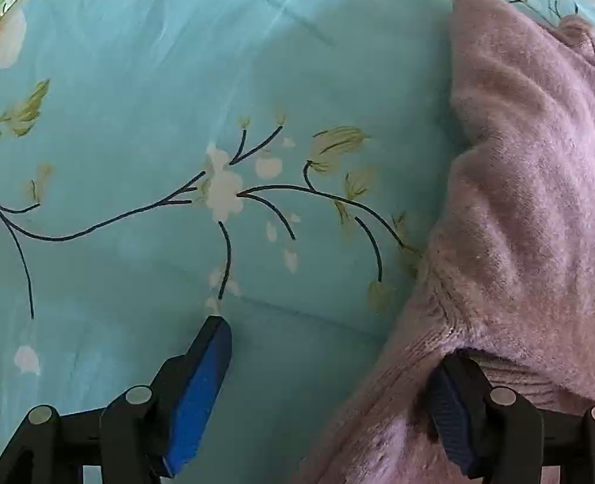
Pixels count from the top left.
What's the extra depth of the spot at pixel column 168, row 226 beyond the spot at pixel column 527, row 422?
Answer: 3.0 inches.
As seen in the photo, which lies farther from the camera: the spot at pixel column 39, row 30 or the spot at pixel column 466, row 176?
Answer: The spot at pixel column 39, row 30.
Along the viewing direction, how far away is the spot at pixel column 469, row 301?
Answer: 3.9 inches.
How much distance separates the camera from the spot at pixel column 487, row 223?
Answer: 4.3 inches.
